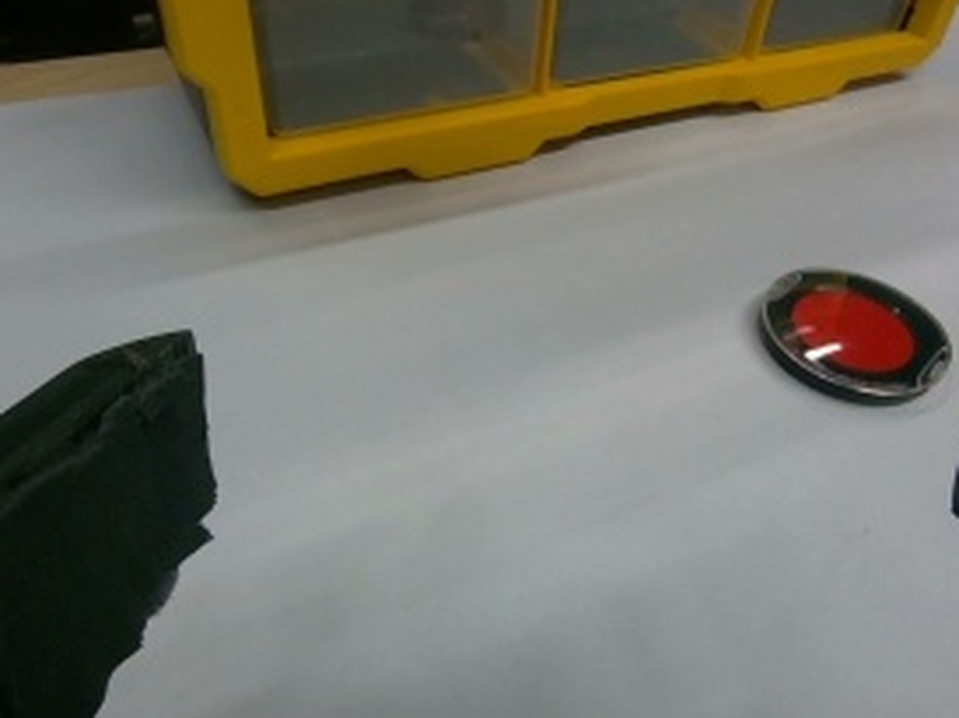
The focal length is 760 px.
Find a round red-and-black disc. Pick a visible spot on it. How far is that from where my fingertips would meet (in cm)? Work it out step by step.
Where the fingertips would meet: at (578, 350), depth ~ 11.2 cm
Round red-and-black disc: at (859, 344), depth ~ 24.9 cm
Ahead = object depth - fingertip depth = 24.9 - 11.2 = 13.7 cm
Right of the fingertips ~ 10.5 cm
Down from the fingertips ~ 0.1 cm
Distance = sqrt(ahead**2 + right**2 + down**2) = sqrt(13.7**2 + 10.5**2 + 0.1**2) = 17.3 cm
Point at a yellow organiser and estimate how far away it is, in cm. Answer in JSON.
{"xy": [393, 43], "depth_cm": 28.2}
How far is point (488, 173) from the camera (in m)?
0.326
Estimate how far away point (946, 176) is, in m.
0.355
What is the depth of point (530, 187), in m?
0.321
